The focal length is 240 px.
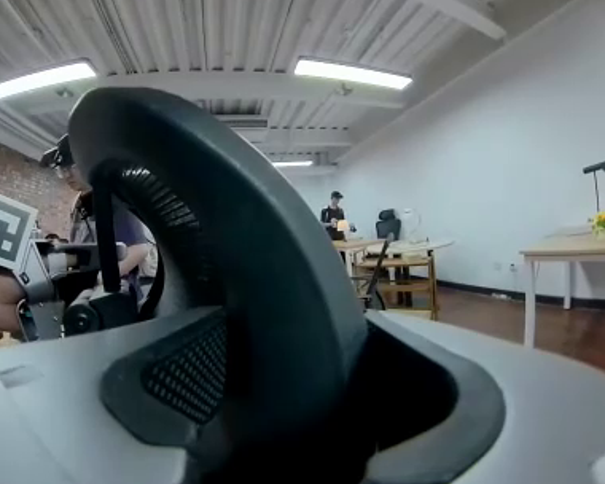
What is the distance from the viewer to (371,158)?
4.08 metres

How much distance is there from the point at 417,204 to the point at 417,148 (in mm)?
806

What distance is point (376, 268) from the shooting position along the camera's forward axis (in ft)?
4.49

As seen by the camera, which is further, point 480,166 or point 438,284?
point 438,284

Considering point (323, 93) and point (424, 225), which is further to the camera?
point (424, 225)

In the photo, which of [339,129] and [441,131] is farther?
[339,129]

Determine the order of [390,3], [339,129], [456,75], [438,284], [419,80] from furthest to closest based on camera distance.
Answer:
[339,129] > [438,284] > [419,80] > [456,75] > [390,3]

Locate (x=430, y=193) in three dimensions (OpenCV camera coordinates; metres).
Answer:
(1.752, -0.612, 3.002)

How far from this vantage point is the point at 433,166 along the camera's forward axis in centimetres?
284.1

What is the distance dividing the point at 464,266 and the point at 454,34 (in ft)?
8.94

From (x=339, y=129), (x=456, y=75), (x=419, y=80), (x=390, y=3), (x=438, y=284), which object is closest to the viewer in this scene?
(x=390, y=3)

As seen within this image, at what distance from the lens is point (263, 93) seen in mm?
2337

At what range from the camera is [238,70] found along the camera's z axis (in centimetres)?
220.8

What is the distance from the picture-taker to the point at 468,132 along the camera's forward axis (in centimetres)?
222.0

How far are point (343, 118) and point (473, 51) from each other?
2.47 metres

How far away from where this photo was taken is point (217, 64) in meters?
2.05

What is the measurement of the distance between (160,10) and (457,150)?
337.8cm

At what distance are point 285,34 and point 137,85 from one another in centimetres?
168.2

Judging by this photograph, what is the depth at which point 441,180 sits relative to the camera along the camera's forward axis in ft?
9.09

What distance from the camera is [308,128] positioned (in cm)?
416.1

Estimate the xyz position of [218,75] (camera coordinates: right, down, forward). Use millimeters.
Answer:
(-941, -1796, 2158)

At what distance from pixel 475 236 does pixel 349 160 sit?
10.109ft

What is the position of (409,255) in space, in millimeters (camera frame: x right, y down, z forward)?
(983, 146, 2131)
